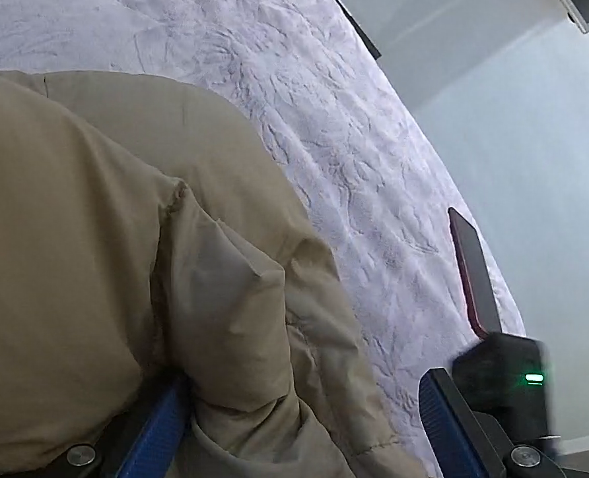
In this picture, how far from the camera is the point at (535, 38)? approximately 35 in
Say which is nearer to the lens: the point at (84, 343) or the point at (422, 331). the point at (84, 343)
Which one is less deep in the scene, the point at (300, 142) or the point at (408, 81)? the point at (300, 142)
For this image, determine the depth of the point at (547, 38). approximately 34 in
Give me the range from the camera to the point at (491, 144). approximately 42 in
